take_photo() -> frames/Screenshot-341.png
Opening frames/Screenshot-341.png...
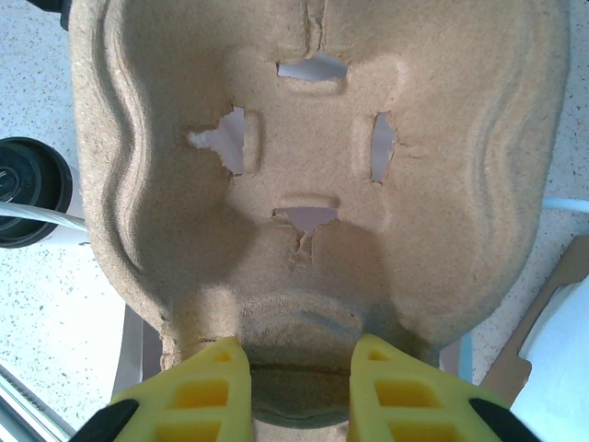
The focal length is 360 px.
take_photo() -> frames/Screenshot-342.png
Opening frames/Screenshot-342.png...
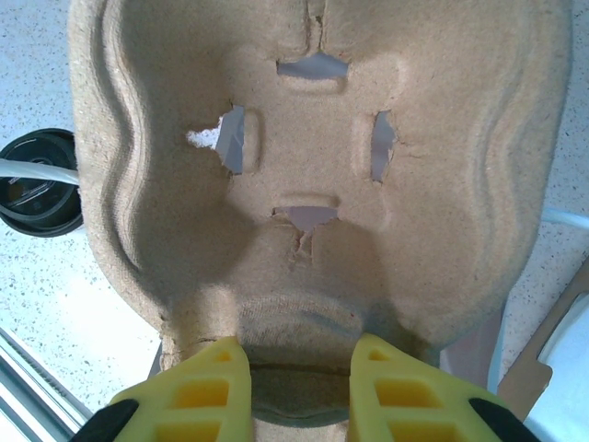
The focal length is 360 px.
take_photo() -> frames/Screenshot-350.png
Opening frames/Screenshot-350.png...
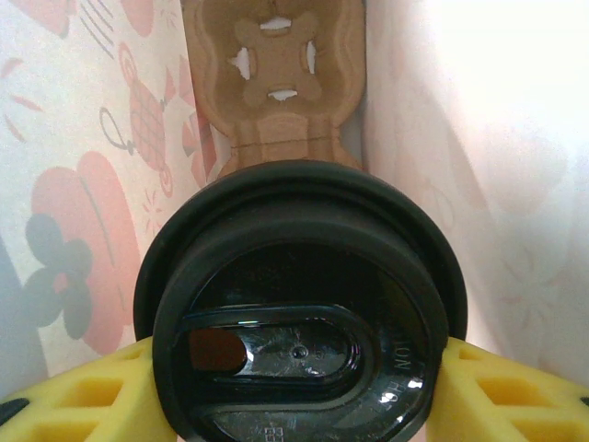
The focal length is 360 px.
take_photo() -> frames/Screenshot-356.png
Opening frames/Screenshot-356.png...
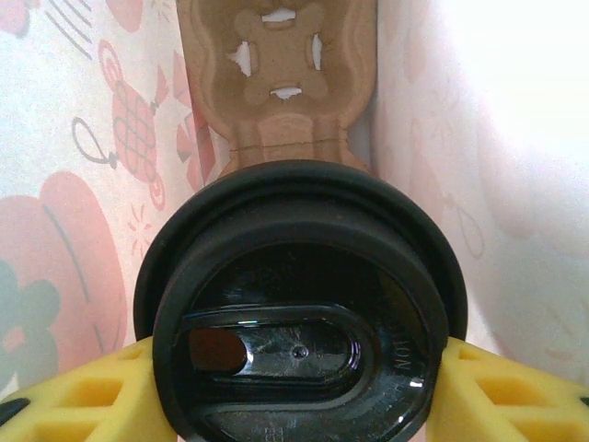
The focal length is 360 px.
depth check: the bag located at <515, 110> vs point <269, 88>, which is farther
Point <269, 88>

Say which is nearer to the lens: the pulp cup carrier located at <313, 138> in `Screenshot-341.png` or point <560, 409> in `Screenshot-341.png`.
The pulp cup carrier located at <313, 138> in `Screenshot-341.png`

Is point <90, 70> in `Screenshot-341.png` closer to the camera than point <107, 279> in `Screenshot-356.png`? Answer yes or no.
Yes

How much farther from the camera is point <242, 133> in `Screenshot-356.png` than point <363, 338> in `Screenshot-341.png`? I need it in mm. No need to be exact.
165 millimeters

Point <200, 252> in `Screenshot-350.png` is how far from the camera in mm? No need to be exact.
Approximately 75 millimeters

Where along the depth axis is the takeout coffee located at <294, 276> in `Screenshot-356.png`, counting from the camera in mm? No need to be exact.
Approximately 79 millimeters

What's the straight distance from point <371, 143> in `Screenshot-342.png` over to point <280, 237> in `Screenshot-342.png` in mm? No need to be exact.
Approximately 42 millimeters

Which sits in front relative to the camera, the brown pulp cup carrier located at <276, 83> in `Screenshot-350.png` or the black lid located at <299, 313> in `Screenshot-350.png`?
The black lid

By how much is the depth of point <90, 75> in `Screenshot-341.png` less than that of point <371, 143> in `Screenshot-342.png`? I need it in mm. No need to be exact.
38 millimeters

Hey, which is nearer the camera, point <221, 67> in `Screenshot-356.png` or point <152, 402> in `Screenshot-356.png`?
Point <152, 402> in `Screenshot-356.png`

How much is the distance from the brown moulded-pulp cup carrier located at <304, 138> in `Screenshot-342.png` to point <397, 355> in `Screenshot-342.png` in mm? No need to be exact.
Approximately 71 millimeters

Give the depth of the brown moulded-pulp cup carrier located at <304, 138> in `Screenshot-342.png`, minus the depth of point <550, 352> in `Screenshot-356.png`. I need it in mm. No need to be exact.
32 millimeters

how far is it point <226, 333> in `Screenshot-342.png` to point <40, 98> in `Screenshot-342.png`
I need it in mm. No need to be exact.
Approximately 467 millimeters

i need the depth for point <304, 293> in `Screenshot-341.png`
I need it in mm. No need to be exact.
Approximately 90 millimeters

